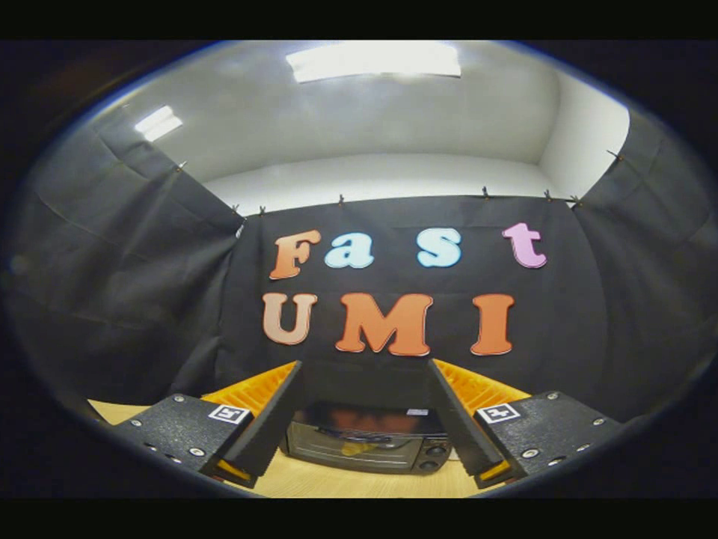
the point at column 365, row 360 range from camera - 84.3cm
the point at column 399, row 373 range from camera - 79.9cm
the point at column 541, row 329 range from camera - 71.4cm
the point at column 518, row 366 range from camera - 68.9cm
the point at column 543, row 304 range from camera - 74.7cm
